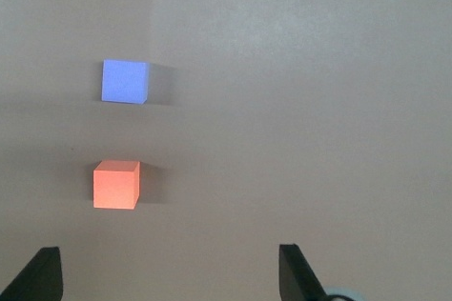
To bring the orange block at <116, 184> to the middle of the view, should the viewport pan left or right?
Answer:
left
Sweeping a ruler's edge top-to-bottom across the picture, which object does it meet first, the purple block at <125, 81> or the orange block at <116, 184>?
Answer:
the purple block
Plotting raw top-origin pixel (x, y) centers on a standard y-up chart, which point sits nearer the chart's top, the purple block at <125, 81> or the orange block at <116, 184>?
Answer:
the orange block
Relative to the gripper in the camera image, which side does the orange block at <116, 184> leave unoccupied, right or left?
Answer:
right
